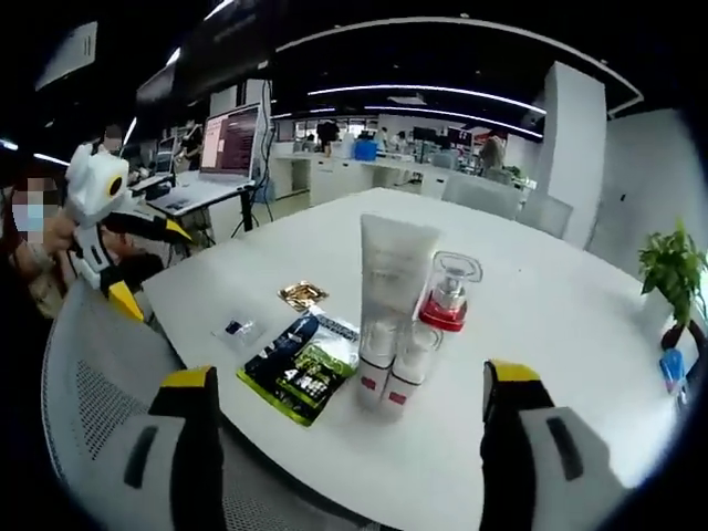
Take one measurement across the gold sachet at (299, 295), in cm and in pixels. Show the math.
Actual size ≈ 6.0 cm
Edge pixels: (286, 303), (317, 287)
Size in pixels = sqrt((317 - 286)^2 + (303 - 287)^2) = 35 px
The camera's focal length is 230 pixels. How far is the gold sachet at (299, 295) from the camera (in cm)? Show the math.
Distance = focal length * actual size / size in pixels = 230 * 6.0 / 35 = 39.4 cm
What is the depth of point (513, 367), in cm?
8.1
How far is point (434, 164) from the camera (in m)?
3.205
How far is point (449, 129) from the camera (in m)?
3.983
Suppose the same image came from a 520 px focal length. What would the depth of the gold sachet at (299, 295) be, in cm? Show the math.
Distance = focal length * actual size / size in pixels = 520 * 6.0 / 35 = 89.1 cm
